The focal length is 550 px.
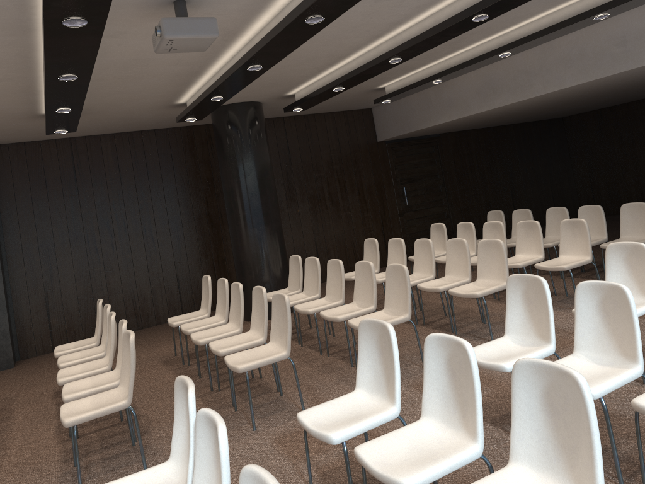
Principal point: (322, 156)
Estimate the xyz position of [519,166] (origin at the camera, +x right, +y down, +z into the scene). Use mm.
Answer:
(4567, 231, 12768)

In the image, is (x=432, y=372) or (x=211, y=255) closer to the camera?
(x=432, y=372)

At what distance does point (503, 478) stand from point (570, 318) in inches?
153

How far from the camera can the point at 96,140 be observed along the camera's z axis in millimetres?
8775

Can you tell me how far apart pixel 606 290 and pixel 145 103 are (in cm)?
567

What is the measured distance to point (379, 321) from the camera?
3.20 metres

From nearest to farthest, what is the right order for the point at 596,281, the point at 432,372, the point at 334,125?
the point at 432,372
the point at 596,281
the point at 334,125

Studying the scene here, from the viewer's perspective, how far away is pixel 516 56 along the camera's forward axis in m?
7.72

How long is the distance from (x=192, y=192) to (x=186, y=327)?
3592 mm

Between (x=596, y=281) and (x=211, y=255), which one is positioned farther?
(x=211, y=255)

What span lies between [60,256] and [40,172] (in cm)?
130

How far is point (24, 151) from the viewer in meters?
8.31

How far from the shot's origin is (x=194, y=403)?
2.53m

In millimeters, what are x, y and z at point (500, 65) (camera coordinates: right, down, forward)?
(2581, -1326, 8006)

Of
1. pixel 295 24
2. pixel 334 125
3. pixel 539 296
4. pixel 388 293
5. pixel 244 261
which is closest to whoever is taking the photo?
pixel 539 296

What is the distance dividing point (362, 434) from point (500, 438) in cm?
92

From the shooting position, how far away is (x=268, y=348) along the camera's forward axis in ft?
15.3

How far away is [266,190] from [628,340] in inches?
222

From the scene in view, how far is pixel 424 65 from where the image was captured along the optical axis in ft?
25.1

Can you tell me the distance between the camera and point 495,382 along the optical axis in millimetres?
4288

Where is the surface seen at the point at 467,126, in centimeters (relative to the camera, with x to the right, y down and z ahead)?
(296, -61, 1126)

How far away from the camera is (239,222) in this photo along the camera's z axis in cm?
798

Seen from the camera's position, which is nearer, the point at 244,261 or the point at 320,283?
the point at 320,283
